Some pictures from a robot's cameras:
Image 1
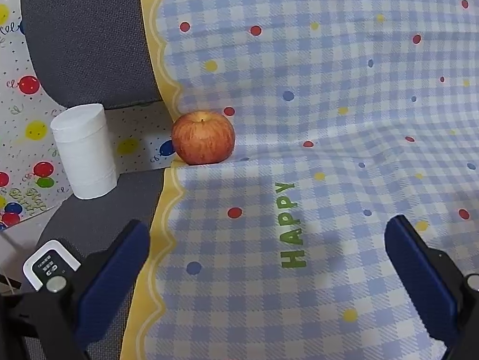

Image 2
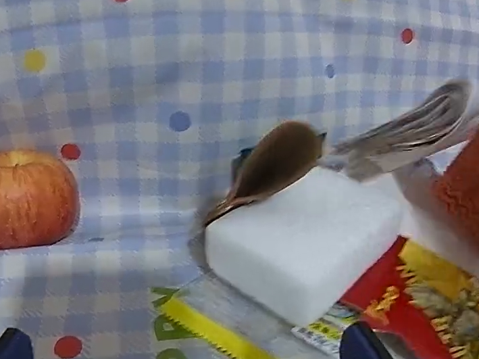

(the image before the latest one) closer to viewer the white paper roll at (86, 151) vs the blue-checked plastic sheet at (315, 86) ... The white paper roll.
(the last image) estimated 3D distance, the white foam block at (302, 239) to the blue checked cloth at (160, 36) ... 15.3 cm.
